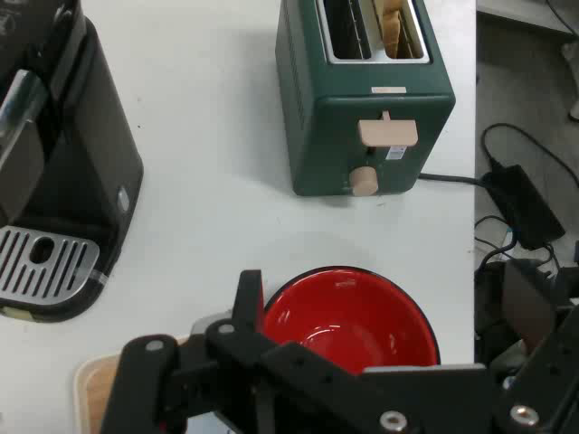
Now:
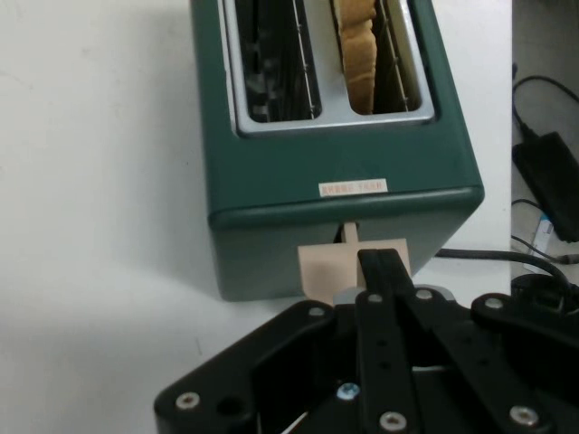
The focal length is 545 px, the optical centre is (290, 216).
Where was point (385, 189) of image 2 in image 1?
[405, 92]
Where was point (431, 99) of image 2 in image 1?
[427, 52]
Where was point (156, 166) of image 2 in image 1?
[248, 119]
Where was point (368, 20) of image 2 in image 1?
[397, 10]
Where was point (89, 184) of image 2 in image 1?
[206, 127]
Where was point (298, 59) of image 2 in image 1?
[354, 37]
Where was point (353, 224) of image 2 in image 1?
[387, 111]
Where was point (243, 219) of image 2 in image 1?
[333, 101]
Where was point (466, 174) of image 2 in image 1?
[446, 88]
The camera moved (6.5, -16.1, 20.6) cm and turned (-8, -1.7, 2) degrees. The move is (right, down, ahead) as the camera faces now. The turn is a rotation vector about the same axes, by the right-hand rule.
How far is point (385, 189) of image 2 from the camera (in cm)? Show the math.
Same point in image 1: (405, 92)
Lens distortion: small
Without the rotation = (405, 92) rotated by (8, 1.7, -2) degrees = (421, 3)
Disparity in y = 3 − 189 = -186 px
Pixels from centre = 3 − 216 = -213 px
Depth = (focal length × move down − pixels from centre × move ahead) ÷ disparity = (545 × (-16.1) − (-213) × 20.6) ÷ (-186) = (-8774.5 − (-4387.8)) ÷ (-186) = -4386.7 ÷ (-186) = 23.6 cm
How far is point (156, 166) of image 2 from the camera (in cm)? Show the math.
Same point in image 1: (248, 119)
Lens distortion: small
Without the rotation = (248, 119) rotated by (8, 1.7, -2) degrees = (258, 40)
Disparity in y = 40 − 166 = -126 px
Pixels from centre = 40 − 216 = -176 px
Depth = (focal length × move down − pixels from centre × move ahead) ÷ disparity = (545 × (-16.1) − (-176) × 20.6) ÷ (-126) = (-8774.5 − (-3625.6)) ÷ (-126) = -5148.9 ÷ (-126) = 40.9 cm
